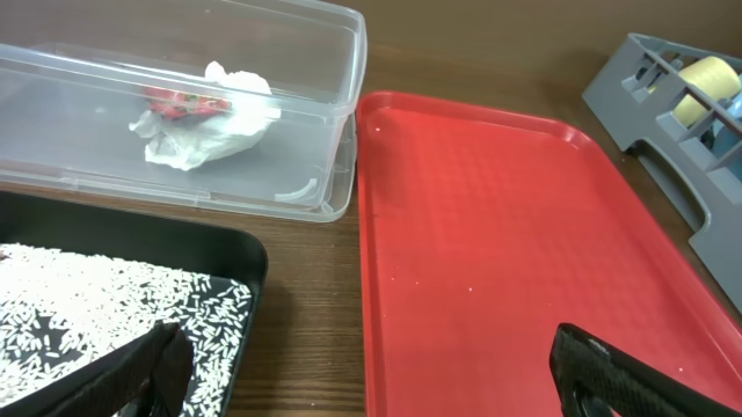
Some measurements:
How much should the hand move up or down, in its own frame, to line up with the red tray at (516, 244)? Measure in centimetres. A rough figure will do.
Down 10 cm
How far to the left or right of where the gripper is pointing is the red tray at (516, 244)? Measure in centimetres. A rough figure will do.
Right 13 cm
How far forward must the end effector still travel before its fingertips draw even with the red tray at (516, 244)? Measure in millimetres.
207 mm
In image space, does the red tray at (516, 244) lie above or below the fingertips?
Above
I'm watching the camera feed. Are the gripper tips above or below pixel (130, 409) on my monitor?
Above
